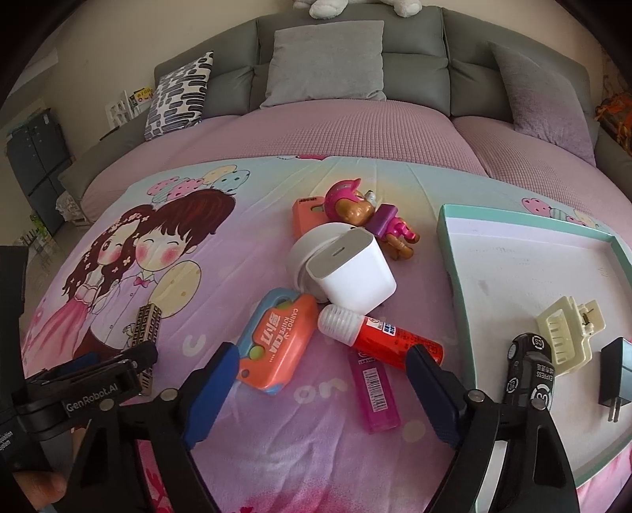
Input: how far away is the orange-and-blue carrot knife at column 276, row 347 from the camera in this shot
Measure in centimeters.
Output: 13.6 cm
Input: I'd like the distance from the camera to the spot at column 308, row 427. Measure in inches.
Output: 4.8 in
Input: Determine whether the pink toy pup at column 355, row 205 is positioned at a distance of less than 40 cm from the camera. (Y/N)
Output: Y
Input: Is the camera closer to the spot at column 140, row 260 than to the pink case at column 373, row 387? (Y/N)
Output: N
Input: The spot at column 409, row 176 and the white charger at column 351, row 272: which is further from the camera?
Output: the spot at column 409, row 176
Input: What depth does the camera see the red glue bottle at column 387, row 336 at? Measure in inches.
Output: 4.9 in
